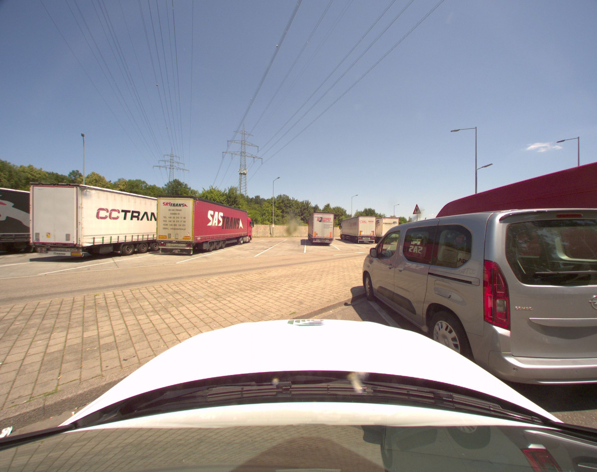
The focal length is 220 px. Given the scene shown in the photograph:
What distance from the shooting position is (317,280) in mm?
6956

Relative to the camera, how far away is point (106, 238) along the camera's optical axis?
12979mm

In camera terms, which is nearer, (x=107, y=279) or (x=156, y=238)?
(x=107, y=279)

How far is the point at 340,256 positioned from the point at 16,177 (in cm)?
11263

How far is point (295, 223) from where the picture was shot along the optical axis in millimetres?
57016

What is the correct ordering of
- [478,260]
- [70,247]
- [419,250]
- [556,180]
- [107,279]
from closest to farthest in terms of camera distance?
[478,260] < [419,250] < [556,180] < [107,279] < [70,247]

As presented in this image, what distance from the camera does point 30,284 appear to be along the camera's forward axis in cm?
699

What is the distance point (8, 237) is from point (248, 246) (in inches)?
618

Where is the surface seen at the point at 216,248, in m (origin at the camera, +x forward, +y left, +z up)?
(19.10, 7.34, -1.19)

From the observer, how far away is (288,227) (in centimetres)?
5247

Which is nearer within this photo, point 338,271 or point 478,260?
point 478,260

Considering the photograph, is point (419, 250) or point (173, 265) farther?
point (173, 265)

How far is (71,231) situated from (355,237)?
3028cm

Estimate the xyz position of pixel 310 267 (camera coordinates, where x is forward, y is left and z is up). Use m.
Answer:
(9.41, -0.31, -1.35)

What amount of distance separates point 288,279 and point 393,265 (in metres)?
3.76

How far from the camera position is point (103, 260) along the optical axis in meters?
12.5

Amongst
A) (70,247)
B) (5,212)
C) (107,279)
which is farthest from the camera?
(5,212)

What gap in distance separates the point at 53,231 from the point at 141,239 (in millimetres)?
4495

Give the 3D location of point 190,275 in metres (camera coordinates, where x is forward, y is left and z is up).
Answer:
(8.24, 4.12, -1.47)

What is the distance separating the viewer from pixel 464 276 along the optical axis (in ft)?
7.33

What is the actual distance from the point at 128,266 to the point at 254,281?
8416 mm

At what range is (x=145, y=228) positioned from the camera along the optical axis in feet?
52.6

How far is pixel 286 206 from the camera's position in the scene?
57.8 meters
